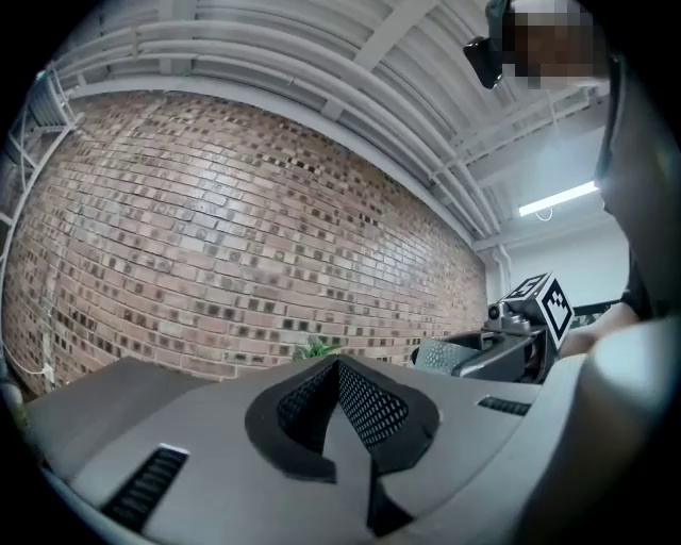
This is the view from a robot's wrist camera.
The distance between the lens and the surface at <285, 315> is 0.69 meters.
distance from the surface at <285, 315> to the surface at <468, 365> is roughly 0.70 meters
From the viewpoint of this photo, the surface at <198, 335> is 0.50 meters away.
